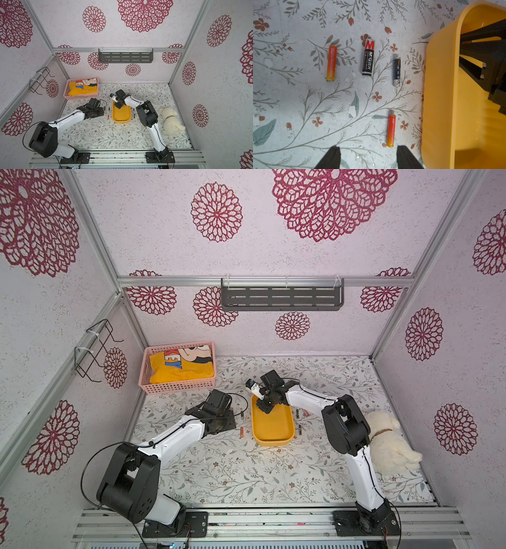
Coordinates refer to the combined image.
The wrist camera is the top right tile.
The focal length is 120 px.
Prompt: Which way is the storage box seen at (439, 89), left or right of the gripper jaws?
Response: Right.

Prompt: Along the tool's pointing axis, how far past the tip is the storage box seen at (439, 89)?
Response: 2.8 in.

